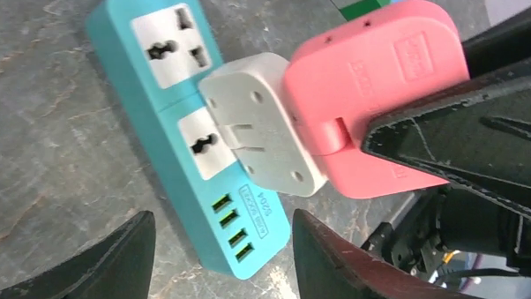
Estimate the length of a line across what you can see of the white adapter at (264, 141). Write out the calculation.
True size ≈ 6.5 cm
Edges: (239, 60), (281, 193)
Size in pixels = √((281 - 239)² + (193 - 60)²) = 139 px
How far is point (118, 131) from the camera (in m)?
0.197
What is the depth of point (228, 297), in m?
0.240
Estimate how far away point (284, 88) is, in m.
0.135
